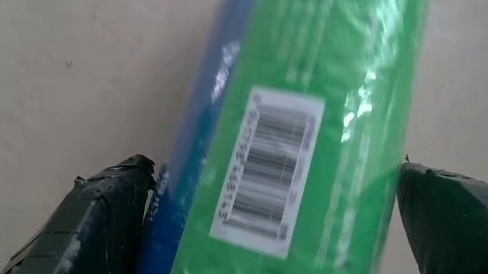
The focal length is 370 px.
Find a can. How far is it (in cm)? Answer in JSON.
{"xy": [296, 138], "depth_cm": 6.9}
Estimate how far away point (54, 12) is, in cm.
13.3
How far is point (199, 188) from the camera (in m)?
0.072
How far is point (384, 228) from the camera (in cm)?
7.6
